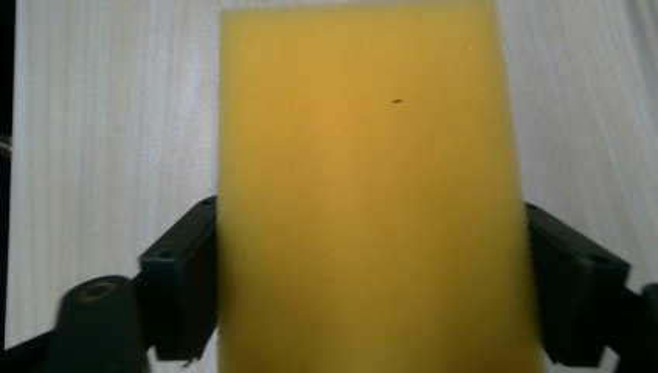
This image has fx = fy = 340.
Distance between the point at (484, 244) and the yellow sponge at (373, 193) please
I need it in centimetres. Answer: About 2.4cm.
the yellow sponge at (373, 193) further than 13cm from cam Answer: No
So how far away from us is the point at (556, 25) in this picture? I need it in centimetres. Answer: Roughly 11.6cm from the viewpoint.
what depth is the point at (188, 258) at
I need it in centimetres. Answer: Its depth is about 6.3cm.
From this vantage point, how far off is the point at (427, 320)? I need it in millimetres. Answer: 65mm.
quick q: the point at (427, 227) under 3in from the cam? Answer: Yes
